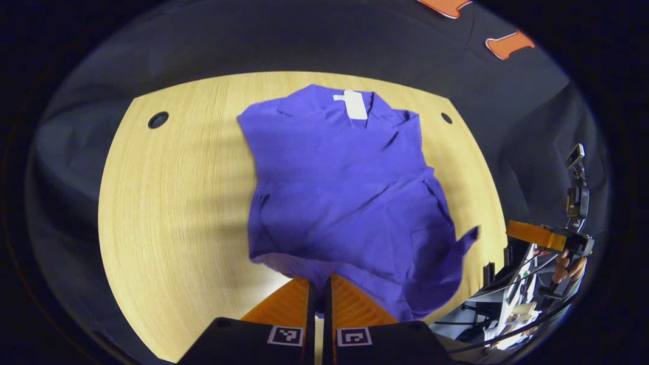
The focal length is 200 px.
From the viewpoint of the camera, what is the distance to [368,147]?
16.36 inches

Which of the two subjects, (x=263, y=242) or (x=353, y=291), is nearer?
(x=353, y=291)

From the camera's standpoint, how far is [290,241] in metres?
0.298

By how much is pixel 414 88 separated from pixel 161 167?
835mm

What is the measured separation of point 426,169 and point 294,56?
0.466 metres

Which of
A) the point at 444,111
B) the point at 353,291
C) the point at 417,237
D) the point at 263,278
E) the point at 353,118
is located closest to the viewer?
the point at 353,291

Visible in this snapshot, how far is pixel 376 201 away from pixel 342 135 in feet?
0.588

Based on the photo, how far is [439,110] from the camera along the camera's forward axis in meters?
0.614

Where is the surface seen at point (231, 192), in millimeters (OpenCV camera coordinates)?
(-163, 18, 312)

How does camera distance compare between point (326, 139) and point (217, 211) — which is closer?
point (217, 211)

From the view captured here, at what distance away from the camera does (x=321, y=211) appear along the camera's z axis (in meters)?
0.333

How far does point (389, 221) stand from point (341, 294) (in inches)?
11.00

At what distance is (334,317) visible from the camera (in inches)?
3.04

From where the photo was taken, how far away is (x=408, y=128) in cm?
47.5

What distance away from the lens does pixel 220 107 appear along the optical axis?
14.97 inches

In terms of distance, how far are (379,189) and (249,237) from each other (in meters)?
0.261

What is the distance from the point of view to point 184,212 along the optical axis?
274 millimetres

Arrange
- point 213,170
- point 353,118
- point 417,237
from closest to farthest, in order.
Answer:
point 213,170, point 417,237, point 353,118

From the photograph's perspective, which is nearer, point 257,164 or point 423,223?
point 257,164

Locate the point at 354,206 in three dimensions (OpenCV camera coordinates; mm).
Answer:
(55, 50, 351)

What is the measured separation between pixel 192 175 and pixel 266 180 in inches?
5.78

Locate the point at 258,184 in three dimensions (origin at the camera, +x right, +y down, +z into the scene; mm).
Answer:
(-114, 3, 323)

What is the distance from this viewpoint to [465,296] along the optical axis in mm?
345
